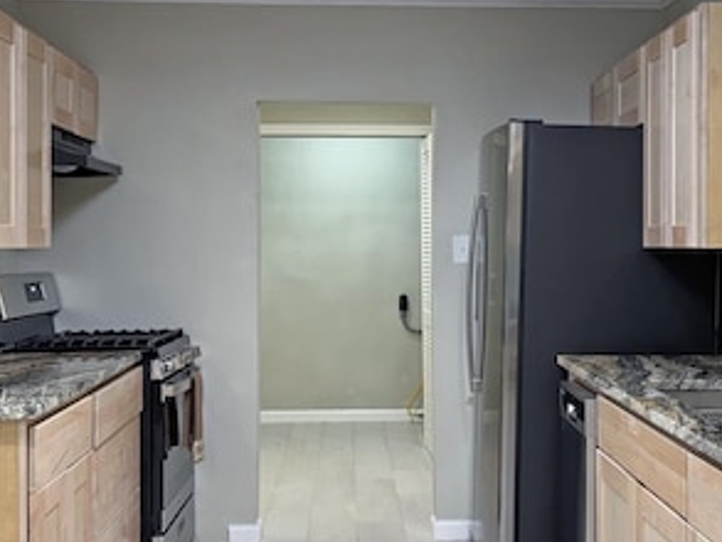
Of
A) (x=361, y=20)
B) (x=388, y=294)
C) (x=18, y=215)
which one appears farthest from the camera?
(x=388, y=294)

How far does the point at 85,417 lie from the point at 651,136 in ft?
7.14

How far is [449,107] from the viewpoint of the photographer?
15.2 feet

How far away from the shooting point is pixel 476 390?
439 centimetres

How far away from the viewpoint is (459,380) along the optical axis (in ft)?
15.4

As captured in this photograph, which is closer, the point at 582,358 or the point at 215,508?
the point at 582,358

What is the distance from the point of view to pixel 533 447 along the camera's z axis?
376cm

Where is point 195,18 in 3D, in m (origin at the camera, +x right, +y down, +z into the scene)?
(-0.75, -1.16, 4.63)

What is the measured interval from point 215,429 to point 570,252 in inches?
74.4

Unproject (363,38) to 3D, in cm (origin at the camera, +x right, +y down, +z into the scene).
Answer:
(1, -108, 464)

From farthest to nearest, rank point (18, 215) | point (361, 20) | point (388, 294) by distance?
point (388, 294) → point (361, 20) → point (18, 215)

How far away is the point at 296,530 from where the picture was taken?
4884 mm

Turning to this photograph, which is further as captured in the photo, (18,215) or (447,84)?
(447,84)

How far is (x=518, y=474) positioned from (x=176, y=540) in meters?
1.45

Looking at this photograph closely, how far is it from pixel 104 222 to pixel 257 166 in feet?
2.41

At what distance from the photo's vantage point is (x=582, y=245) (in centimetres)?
372

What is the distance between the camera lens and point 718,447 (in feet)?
7.01

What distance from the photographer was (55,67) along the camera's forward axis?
13.1 ft

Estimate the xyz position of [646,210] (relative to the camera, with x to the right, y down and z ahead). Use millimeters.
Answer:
(1058, -223, 3665)

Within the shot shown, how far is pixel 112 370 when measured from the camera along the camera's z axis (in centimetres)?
350

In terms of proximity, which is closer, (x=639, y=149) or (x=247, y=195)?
(x=639, y=149)

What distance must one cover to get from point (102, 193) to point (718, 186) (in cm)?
274

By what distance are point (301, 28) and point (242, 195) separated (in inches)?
32.3
